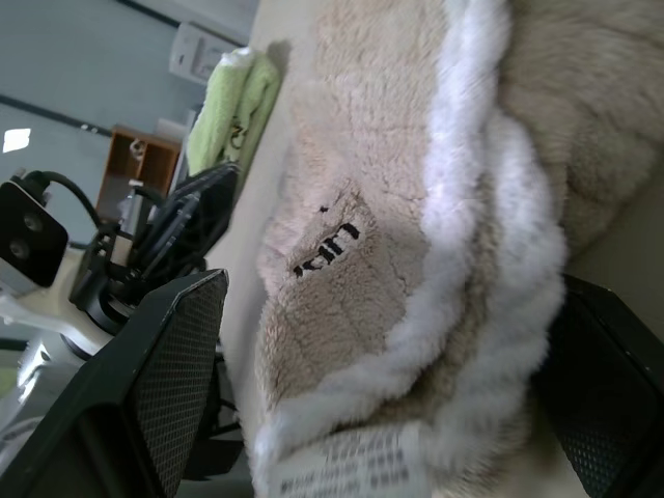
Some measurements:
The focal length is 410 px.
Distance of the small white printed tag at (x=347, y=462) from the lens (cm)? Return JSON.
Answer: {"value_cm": 6.5}
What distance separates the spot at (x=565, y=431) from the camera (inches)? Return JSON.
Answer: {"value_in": 2.7}
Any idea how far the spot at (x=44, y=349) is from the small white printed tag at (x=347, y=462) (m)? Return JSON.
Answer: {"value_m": 0.237}
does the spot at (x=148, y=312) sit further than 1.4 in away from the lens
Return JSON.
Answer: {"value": true}
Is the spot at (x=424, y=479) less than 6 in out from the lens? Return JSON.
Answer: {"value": true}
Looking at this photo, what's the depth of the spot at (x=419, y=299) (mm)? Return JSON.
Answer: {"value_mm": 71}
